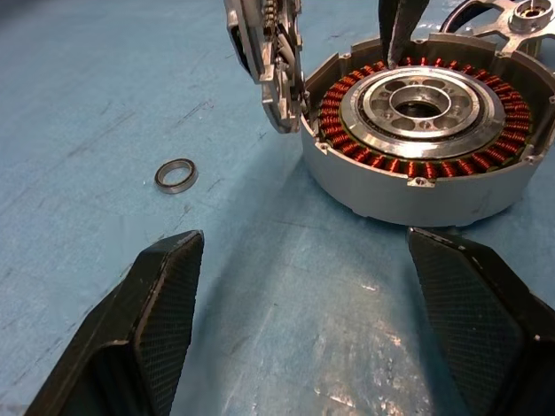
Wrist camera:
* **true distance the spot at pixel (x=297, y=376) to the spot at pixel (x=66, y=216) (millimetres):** 131
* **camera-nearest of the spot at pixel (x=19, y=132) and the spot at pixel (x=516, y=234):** spot at pixel (x=516, y=234)
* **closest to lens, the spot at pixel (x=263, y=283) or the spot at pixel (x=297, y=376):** spot at pixel (x=297, y=376)
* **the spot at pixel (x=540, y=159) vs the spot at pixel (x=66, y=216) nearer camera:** spot at pixel (x=540, y=159)
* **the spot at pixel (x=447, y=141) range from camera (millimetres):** 120
